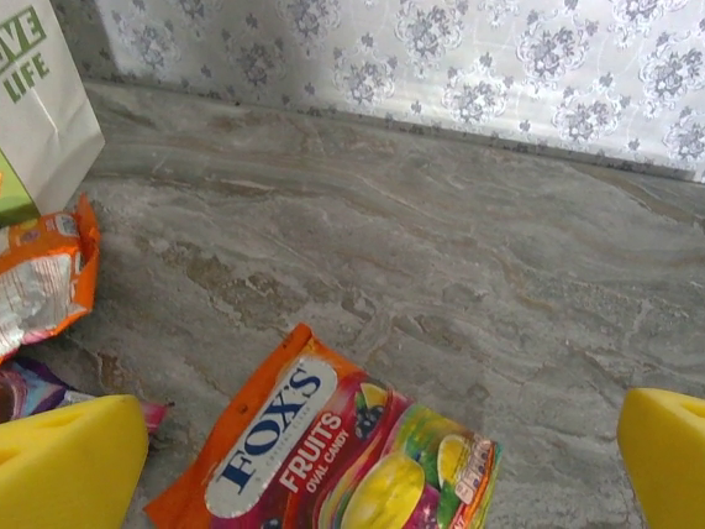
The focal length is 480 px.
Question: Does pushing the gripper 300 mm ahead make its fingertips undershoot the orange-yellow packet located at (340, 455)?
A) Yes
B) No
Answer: B) No

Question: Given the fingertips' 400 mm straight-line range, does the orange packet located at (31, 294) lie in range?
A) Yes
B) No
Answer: A) Yes

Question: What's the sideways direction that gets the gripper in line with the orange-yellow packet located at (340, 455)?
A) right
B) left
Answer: B) left

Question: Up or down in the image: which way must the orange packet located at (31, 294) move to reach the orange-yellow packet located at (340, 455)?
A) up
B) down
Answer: B) down

